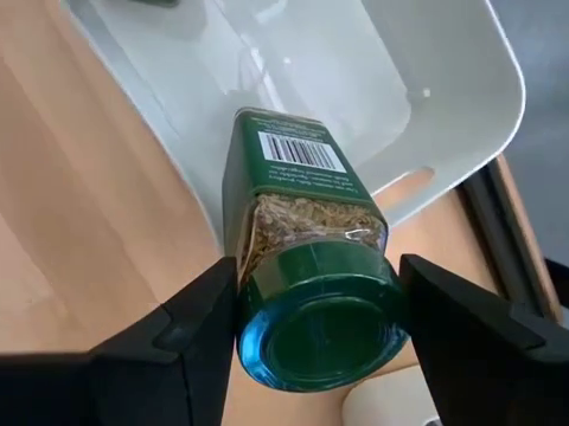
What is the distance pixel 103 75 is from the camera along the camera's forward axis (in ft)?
0.66

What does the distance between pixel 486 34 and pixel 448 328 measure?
123mm

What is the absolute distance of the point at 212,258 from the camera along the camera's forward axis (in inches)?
8.93

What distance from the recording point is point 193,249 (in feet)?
0.74

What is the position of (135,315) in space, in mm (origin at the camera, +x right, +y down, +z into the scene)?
(-89, 61, 228)

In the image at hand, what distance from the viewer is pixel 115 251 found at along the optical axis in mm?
219

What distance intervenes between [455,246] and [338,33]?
147 mm

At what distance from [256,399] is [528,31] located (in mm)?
1227

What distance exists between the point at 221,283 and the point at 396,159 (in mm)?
146

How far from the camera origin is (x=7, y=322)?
0.22 meters

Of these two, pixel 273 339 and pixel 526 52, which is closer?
pixel 273 339

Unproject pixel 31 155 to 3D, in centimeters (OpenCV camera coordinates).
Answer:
(-13.7, -3.1, 20.4)

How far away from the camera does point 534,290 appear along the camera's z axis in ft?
0.79

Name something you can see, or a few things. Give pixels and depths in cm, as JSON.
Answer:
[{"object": "green lid", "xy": [254, 320], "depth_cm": 8.6}, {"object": "green-lidded spice jar", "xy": [302, 247], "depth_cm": 9.2}]

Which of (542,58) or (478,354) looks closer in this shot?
(478,354)

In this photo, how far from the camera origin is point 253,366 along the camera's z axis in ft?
0.30

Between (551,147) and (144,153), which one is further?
(551,147)

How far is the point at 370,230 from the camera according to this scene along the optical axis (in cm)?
10.5
